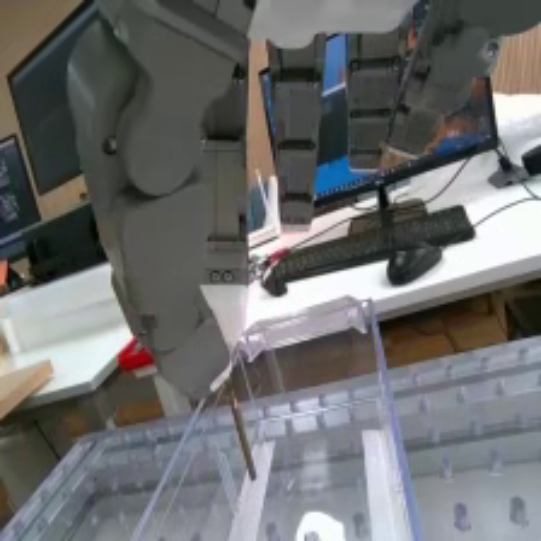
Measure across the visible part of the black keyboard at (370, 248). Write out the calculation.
Real size: about 42.9 cm
Edge pixels: (265, 280), (466, 220)
Size in the image = sqrt((466 - 265)^2 + (280 - 220)^2) = 210 px
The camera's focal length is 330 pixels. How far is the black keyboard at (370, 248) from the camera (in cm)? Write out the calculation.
Distance = focal length * real size / size in the image = 330 * 42.9 / 210 = 67.4 cm
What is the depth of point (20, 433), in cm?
155.8
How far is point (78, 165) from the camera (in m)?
1.103
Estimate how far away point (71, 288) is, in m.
0.990
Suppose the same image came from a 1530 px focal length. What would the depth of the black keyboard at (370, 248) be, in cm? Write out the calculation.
Distance = focal length * real size / size in the image = 1530 * 42.9 / 210 = 312.6 cm
